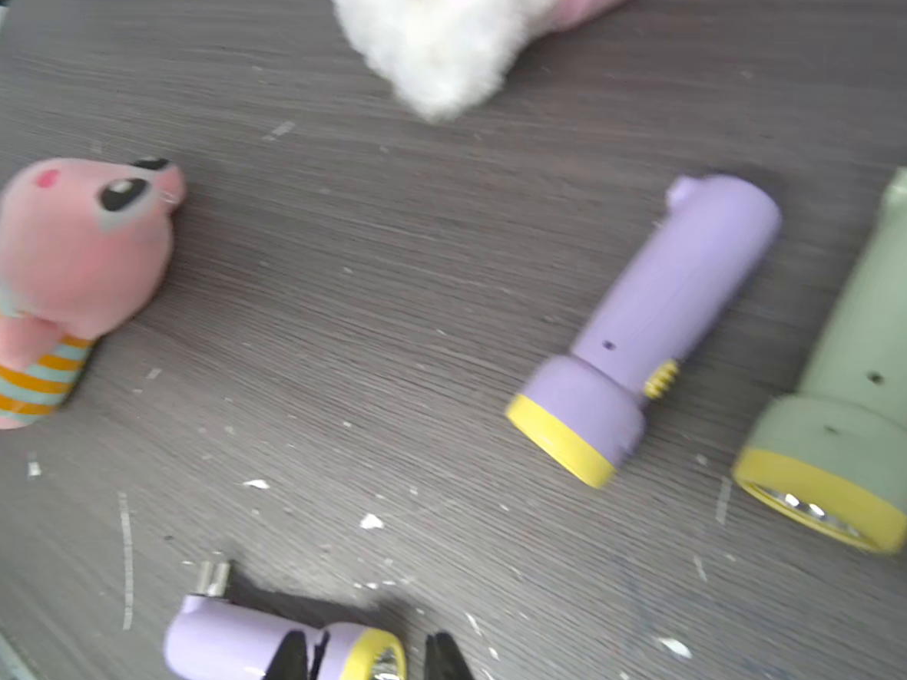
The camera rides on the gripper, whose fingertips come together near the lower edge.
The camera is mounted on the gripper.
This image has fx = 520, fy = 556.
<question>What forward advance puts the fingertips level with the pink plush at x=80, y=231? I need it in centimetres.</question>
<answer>roughly 23.0cm</answer>
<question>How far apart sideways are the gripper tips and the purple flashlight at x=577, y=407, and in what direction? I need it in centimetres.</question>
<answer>right: 7.3cm</answer>
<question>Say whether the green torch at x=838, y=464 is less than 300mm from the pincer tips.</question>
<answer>yes</answer>
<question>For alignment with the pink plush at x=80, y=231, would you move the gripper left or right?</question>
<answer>left</answer>
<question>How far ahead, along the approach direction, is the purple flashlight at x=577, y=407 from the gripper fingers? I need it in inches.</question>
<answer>roughly 4.1in</answer>
